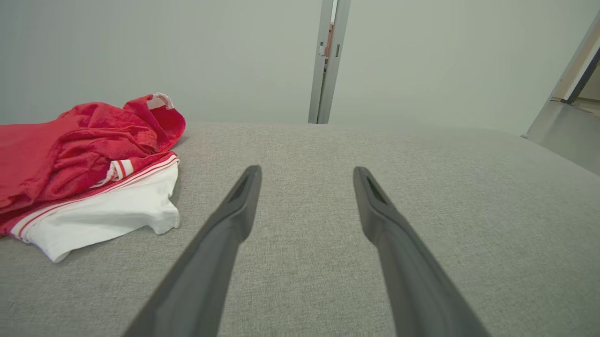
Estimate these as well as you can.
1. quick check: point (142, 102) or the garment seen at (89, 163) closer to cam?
the garment seen at (89, 163)
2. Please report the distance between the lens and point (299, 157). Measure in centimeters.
35.4 cm
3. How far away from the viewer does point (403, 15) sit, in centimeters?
67.7 cm
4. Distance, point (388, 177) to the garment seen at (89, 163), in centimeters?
36.8 cm
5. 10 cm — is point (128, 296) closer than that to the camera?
no
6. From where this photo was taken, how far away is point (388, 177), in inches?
13.0 in
